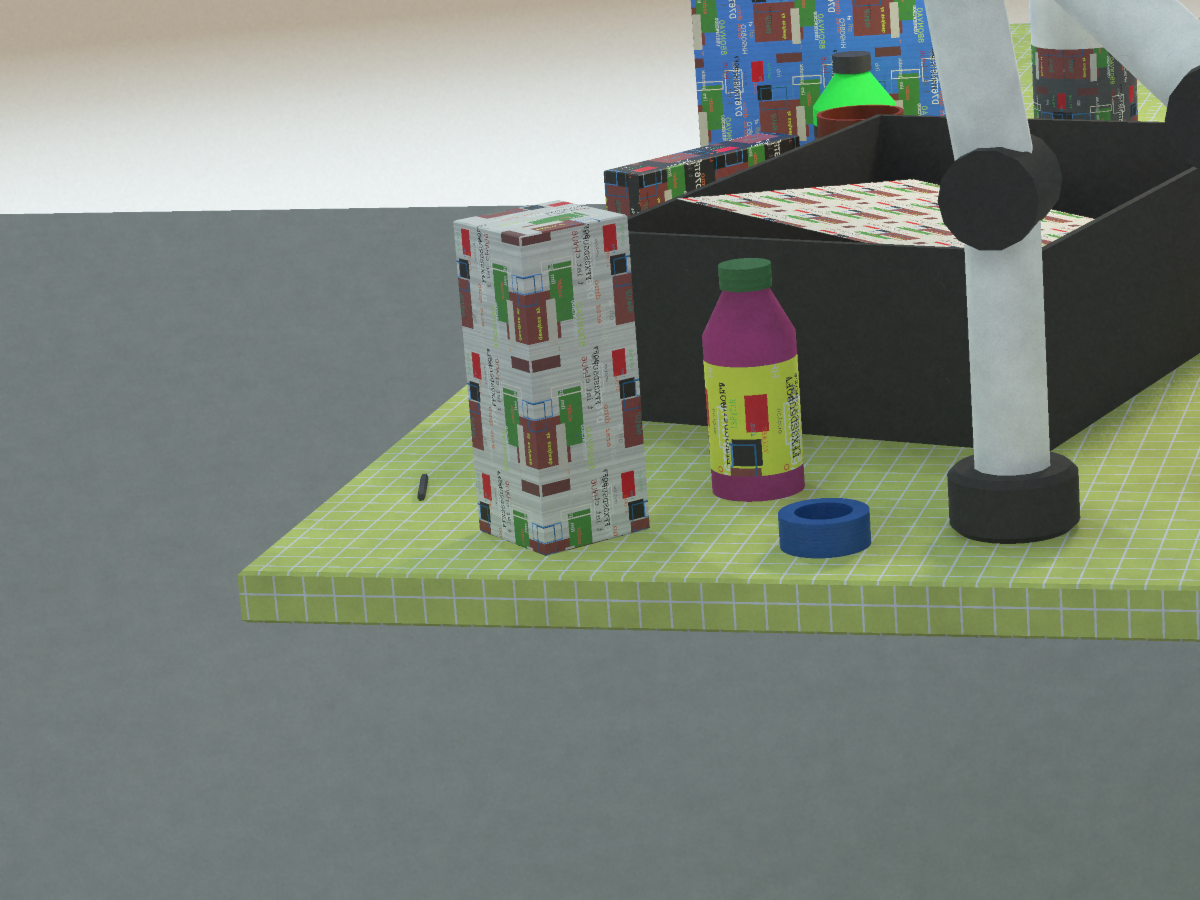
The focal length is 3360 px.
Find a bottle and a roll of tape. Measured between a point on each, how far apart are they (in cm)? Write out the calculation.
Bottle: pixel (752, 388), depth: about 189.4 cm
Roll of tape: pixel (824, 528), depth: about 179.5 cm
Gap in the image plane: about 8.4 cm
Depth gap = 189.4 - 179.5 = 9.9 cm
Straight-line distance = sqrt(gap in the image plane^2 + depth gap^2) = sqrt(8.4^2 + 9.9^2) = 13.0 cm
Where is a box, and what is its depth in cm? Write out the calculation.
Position in the image: (552, 375)
Edges: (538, 204), (568, 549)
Apparent size = sqrt((568 - 538)^2 + (549 - 204)^2) = 346 px
True size: about 19.1 cm
Distance from the camera = focal length * true size / apparent size = 3360 * 19.1 / 346 = 185.5 cm
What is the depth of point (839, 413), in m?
2.028
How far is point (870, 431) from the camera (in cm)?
202.0
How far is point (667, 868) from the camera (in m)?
3.525
